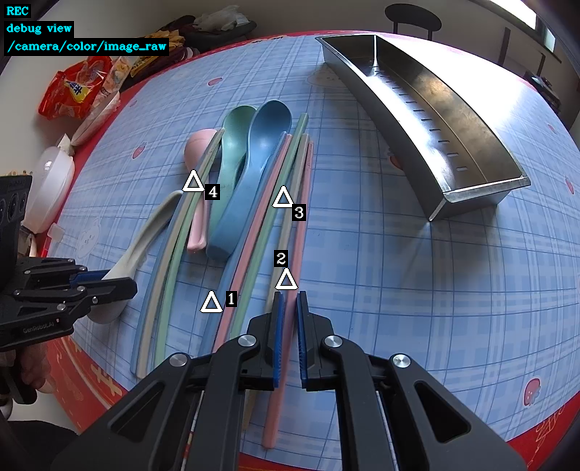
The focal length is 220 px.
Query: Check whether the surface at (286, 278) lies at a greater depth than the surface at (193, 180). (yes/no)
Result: No
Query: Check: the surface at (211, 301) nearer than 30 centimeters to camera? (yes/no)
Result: Yes
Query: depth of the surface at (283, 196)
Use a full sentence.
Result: Seen from the camera, the surface at (283, 196) lies at a depth of 16 centimeters.
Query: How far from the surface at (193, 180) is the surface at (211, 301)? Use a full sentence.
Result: Between the surface at (211, 301) and the surface at (193, 180), the distance is 10 centimeters.
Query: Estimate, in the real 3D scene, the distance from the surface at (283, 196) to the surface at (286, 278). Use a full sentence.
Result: The estimated distance from the surface at (286, 278) to the surface at (283, 196) is 6 centimeters.
